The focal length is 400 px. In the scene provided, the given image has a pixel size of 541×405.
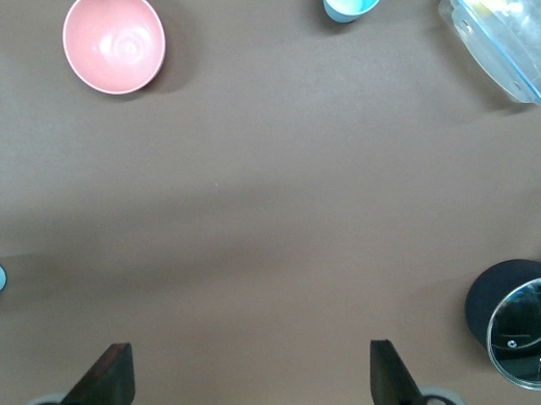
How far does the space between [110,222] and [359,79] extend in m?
0.432

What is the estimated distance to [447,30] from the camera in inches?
21.78

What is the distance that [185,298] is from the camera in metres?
0.648

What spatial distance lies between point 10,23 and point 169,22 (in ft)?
0.750

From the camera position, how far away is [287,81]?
576mm

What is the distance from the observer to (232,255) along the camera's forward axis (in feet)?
2.069

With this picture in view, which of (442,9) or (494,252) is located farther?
(494,252)

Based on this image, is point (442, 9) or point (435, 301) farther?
point (435, 301)

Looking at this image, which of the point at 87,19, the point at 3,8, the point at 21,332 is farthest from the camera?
the point at 21,332

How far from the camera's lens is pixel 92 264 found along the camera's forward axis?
64.4cm

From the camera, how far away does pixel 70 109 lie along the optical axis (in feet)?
1.963

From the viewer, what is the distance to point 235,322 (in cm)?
65.2

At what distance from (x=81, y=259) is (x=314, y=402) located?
44.9cm

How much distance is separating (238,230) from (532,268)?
43.8 cm

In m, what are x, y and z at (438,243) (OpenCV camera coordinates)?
(0.259, 0.063, 0.613)

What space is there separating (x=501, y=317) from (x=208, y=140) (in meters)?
0.492

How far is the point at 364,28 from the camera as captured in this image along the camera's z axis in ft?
1.830

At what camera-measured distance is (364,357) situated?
65.5 centimetres

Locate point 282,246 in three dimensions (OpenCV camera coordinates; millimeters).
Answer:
(19, 68, 624)

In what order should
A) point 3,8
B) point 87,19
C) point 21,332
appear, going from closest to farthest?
point 87,19, point 3,8, point 21,332

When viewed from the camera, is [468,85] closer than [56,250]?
Yes

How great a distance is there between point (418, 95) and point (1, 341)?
77.4 cm

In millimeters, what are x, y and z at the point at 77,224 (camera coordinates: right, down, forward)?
(-301, 35, 632)
